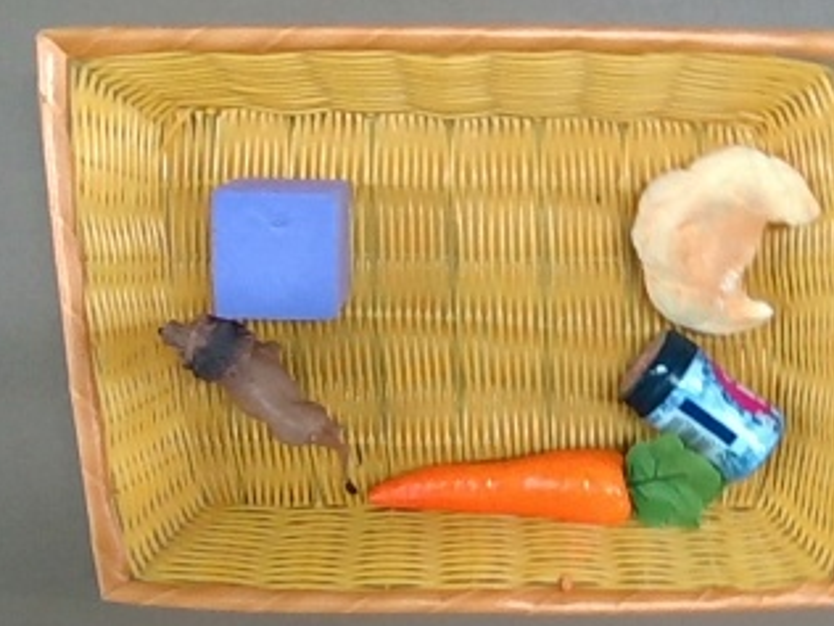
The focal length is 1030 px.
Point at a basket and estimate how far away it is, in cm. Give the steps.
Location: (494, 149)
Edges: (457, 30), (457, 608)
Size in the image = 608 - 30 = 578 px
True size ~ 28.0 cm
Depth = focal length * true size / size in the image = 1030 * 28.0 / 578 = 49.9 cm
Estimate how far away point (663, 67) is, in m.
0.487
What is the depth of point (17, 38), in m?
0.529
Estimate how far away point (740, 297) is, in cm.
51.9
